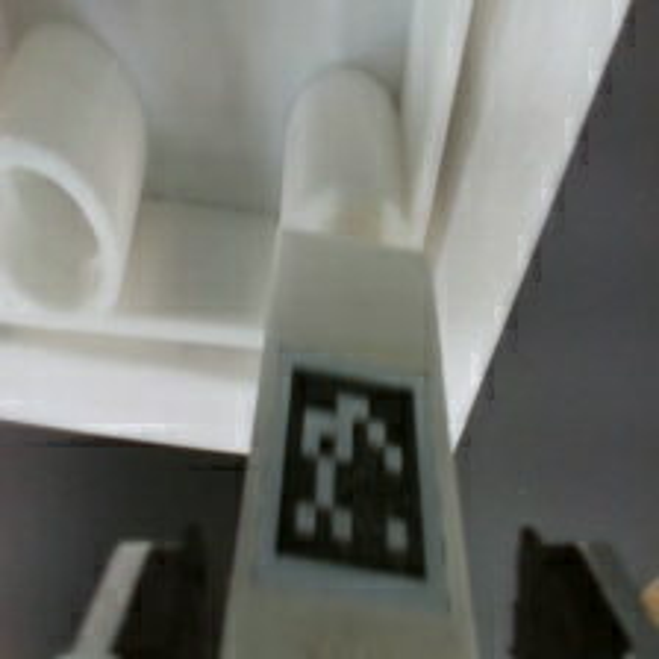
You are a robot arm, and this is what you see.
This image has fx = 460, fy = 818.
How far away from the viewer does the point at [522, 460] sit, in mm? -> 198 millimetres
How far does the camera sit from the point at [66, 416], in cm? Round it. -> 13 centimetres
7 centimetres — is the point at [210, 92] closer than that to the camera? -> No
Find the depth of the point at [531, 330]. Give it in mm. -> 162 millimetres
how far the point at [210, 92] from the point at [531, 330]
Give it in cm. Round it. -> 11 centimetres
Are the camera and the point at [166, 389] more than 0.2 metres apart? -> No
